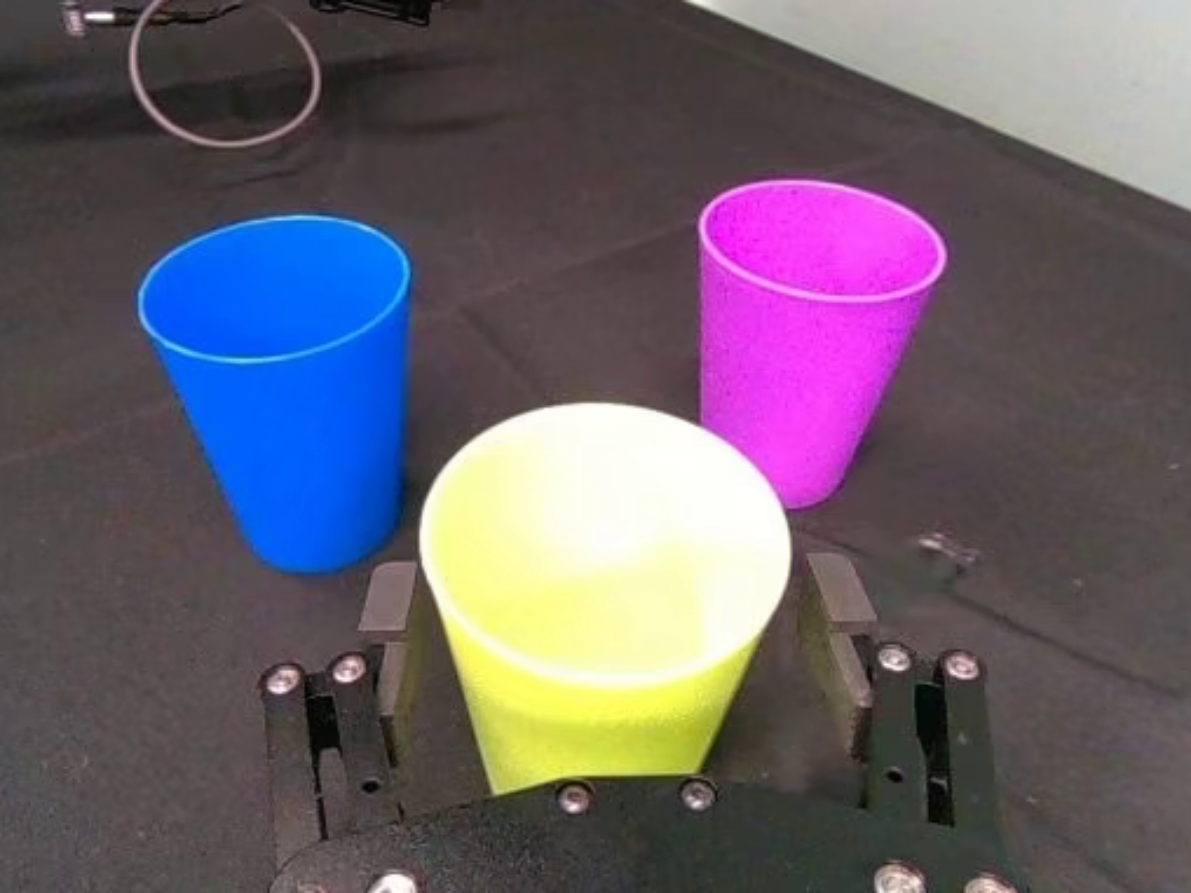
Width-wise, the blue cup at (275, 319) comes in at 0.055 meters.
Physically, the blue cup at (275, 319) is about 0.093 meters in length.
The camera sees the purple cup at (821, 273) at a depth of 0.281 meters.
